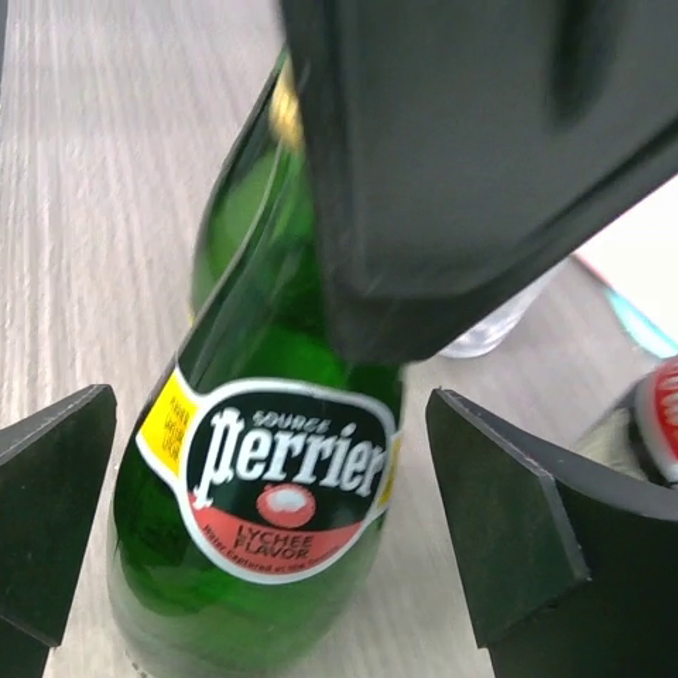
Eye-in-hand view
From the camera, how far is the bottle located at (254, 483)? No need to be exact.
10 cm.
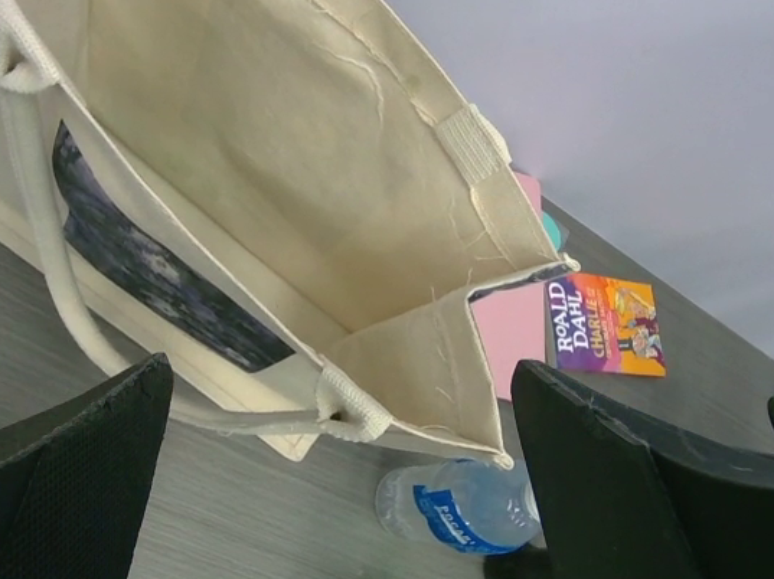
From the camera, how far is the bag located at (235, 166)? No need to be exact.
47 cm.
